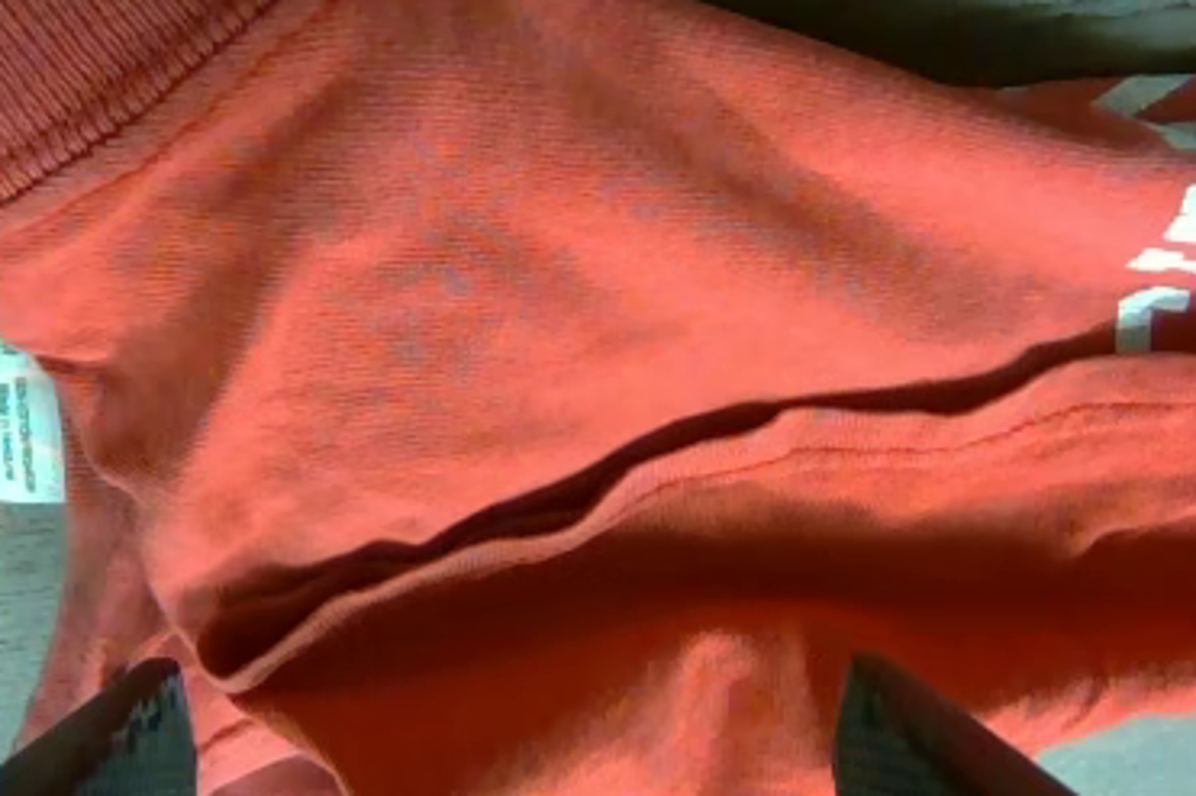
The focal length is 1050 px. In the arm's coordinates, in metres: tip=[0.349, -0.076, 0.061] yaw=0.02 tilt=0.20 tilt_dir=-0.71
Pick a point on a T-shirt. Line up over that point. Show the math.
T-shirt: at (652, 359)
Going straight down, the gripper lands at: (457, 372)
Error right in the picture ~ 0.028 m
Error up in the picture ~ -0.004 m
Picture right, in the arm's axes = (cos(yaw), sin(yaw)) = (cos(0.02), sin(0.02)) = (1.000, 0.020)
Picture up, in the arm's axes = (-sin(yaw), cos(yaw)) = (-0.020, 1.000)
Move = error right * picture right + error up * picture up = 0.028 * (1.000, 0.020) + (-0.004) * (-0.020, 1.000) = (0.028, -0.003) m
New position = tip + move = (0.349, -0.076) + (0.028, -0.003) = (0.377, -0.079) m
Distance to move = sqrt(0.028**2 + (-0.003)**2) = 0.028 m
Lined up before moving (within 0.02 m)? 0.028 >= 0.02, so no
